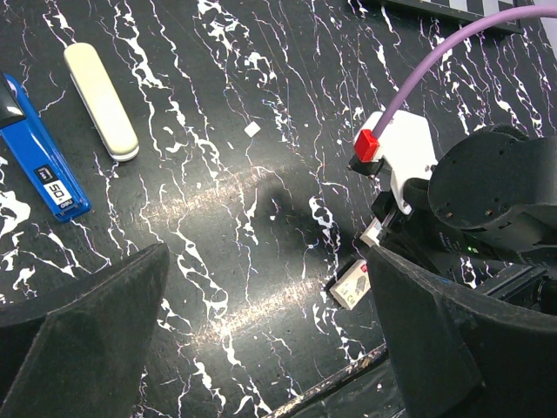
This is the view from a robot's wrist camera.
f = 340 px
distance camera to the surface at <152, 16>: 0.38 meters.
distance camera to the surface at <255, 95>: 0.41 meters.
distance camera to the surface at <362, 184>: 0.44 meters.
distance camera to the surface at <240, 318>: 0.37 meters.
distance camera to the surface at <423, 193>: 0.27 meters.
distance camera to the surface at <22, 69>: 0.33 meters.
